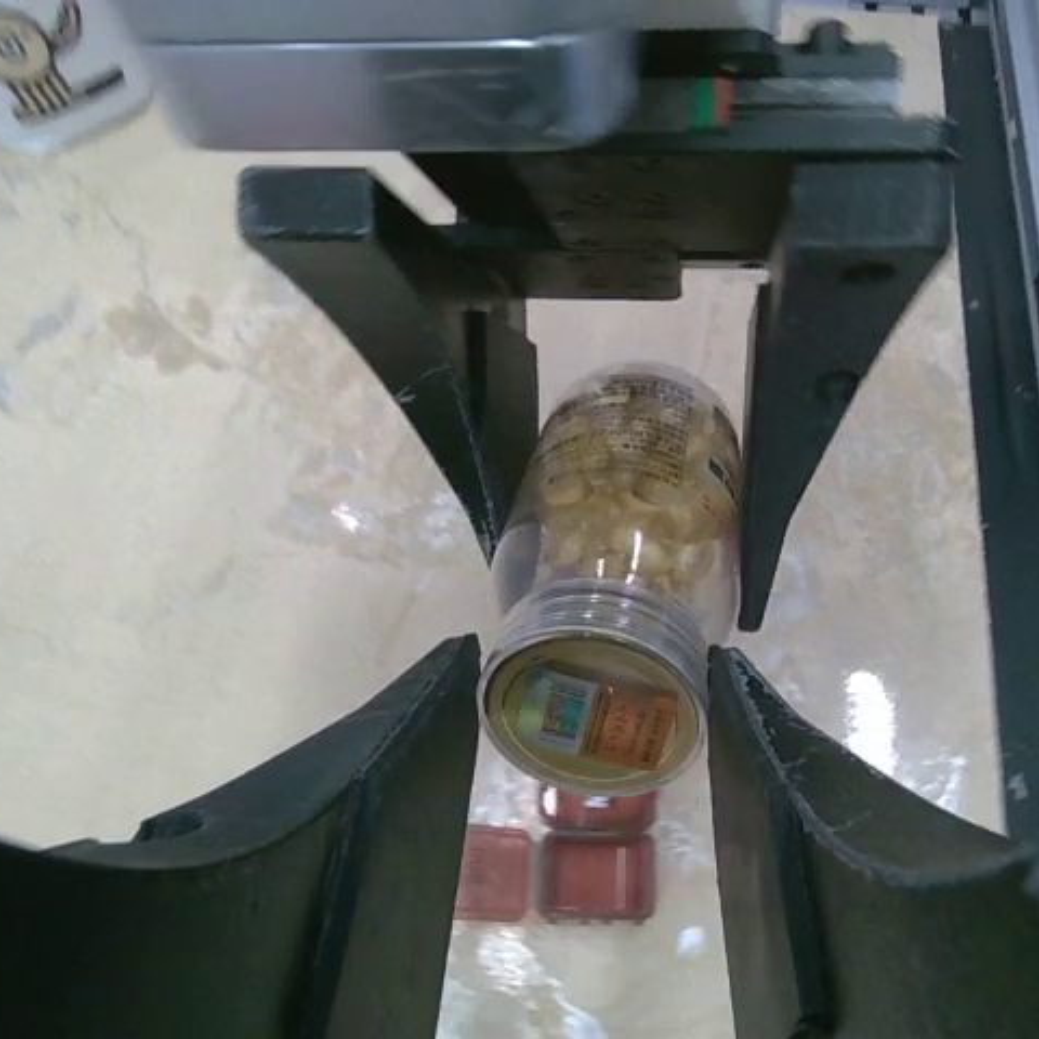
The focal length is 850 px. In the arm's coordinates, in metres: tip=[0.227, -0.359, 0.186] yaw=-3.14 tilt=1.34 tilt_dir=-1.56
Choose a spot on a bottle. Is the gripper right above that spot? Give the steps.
Bottle: pixel (613, 568)
Going straight down, the gripper lands at: (592, 665)
Error right in the image ~ 0.004 m
Error up in the image ~ 0.016 m
Image right, in the arm's axes = (cos(yaw), sin(yaw)) = (cos(-3.14), sin(-3.14)) = (-1.000, -0.002)
Image up, in the arm's axes = (-sin(yaw), cos(yaw)) = (0.002, -1.000)
Move = error right * image right + error up * image up = 0.004 * (-1.000, -0.002) + 0.016 * (0.002, -1.000) = (-0.004, -0.016) m
Target = tip + move = (0.227, -0.359) + (-0.004, -0.016) = (0.223, -0.375) m
Distance to move = sqrt((-0.004)**2 + (-0.016)**2) = 0.016 m
Lined up (within 0.02 m)? 0.016 < 0.02, so yes
